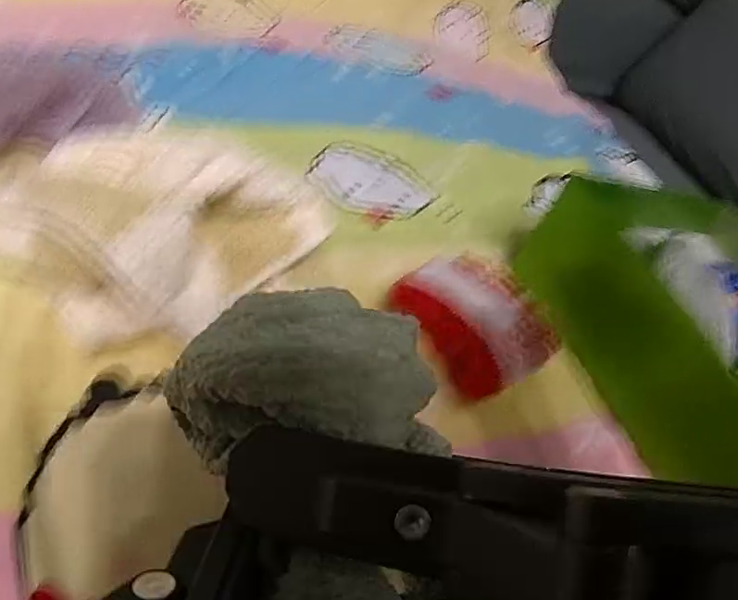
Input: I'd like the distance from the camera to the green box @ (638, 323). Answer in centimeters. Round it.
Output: 24 centimetres
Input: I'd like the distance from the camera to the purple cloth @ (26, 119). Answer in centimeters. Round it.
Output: 22 centimetres
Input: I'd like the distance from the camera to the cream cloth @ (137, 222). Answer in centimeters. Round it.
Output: 19 centimetres
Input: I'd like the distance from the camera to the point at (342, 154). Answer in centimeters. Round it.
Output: 36 centimetres
